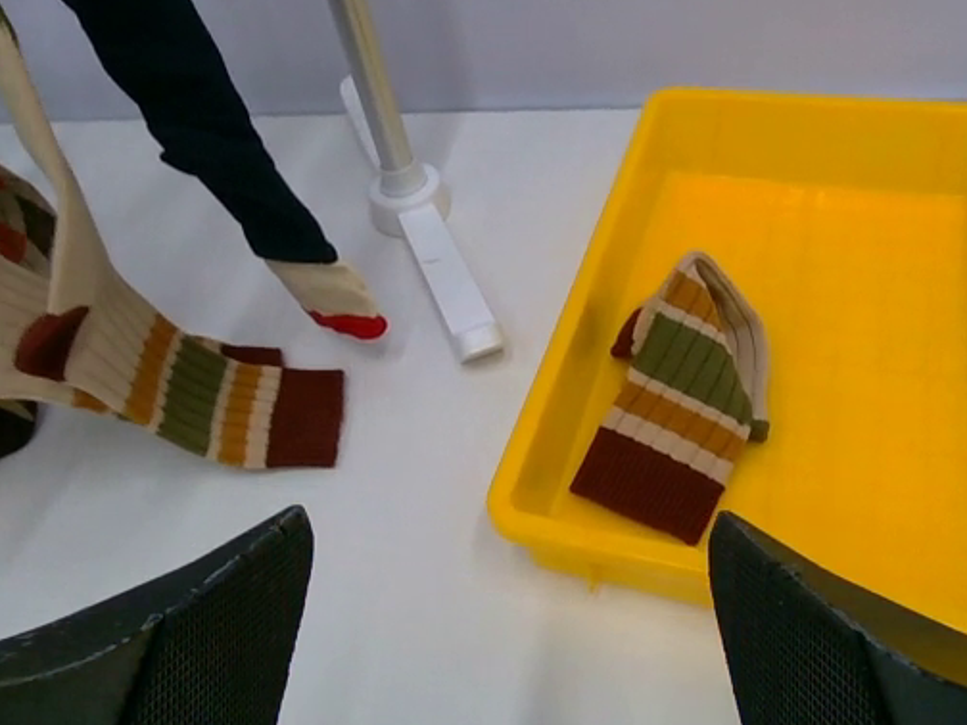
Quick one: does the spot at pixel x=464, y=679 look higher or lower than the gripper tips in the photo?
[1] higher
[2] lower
[2] lower
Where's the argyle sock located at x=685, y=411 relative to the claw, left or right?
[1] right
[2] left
[1] right
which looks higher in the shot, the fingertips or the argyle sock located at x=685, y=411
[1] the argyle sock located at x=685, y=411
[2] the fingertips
[1] the argyle sock located at x=685, y=411
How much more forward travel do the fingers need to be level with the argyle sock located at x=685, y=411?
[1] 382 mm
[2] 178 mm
[2] 178 mm
